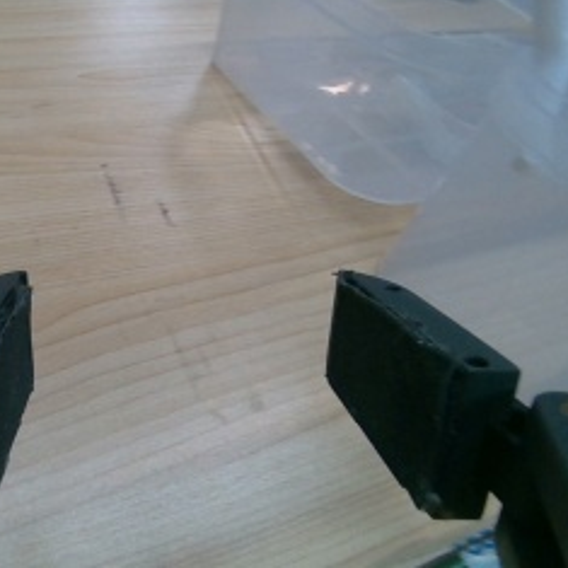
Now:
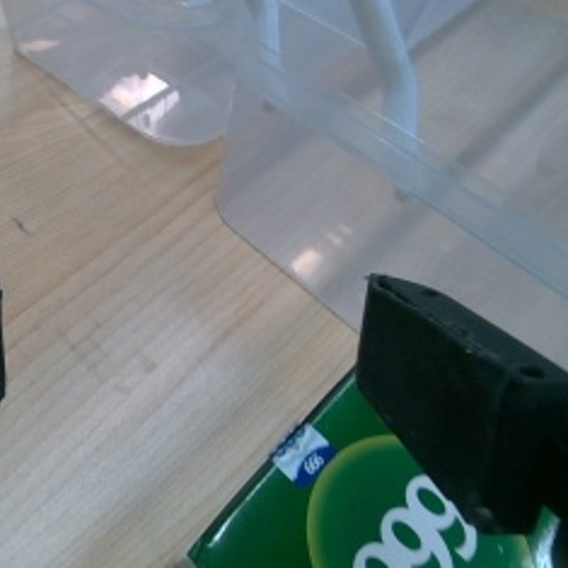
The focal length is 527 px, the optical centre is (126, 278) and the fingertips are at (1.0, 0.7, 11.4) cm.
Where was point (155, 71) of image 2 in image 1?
[354, 125]
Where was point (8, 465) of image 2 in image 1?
[62, 441]
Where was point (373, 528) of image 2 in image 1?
out of view
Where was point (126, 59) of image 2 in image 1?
[329, 105]
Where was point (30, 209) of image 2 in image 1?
[179, 201]
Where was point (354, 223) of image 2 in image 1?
out of view
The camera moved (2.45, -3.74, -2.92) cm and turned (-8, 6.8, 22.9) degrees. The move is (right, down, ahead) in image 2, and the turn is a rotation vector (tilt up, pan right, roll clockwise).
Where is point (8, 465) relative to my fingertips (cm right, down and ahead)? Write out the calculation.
Same point in image 1: (62, 441)
Lens distortion: small
Without the rotation = (62, 441) rotated by (8, -6.8, -22.9) degrees = (56, 391)
Shift in y = 391 - 465 = -74 px
Pixels from centre = 391 - 278 = 113 px
Depth = (focal length × move down - pixels from centre × move ahead) / shift = (527 × (-3.74) - 113 × (-2.92)) / (-74) = (-1970.98 - (-329.96)) / (-74) = -1641.02 / (-74) = 22.2 cm
Right of the camera = (x - centre x) × depth / focal length = (8 - 126) × 22.2 / 527 = -5.0 cm
Down from the camera = (y - centre y) × depth / focal length = (465 - 278) × 22.2 / 527 = 7.9 cm
Offset = (right, down, depth) - fingertips = (-5.0, 7.9, 22.2) - (1.0, 0.7, 11.4) = (-6.0, 7.2, 10.8) cm
Between the fingers? no
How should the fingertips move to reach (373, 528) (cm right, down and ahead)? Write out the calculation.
Same point in image 1: out of view, so can't triangulate
Estimated depth ≈ 13.0 cm
Right of the camera = (x - centre x) × depth / focal length = (373 - 126) × 13.0 / 527 = 6.1 cm
Down from the camera = (y - centre y) × depth / focal length = (528 - 278) × 13.0 / 527 = 6.2 cm
Offset = (right, down, depth) - fingertips = (6.1, 6.2, 13.0) - (1.0, 0.7, 11.4) = (5.1, 5.5, 1.6) cm
Between the fingers? no
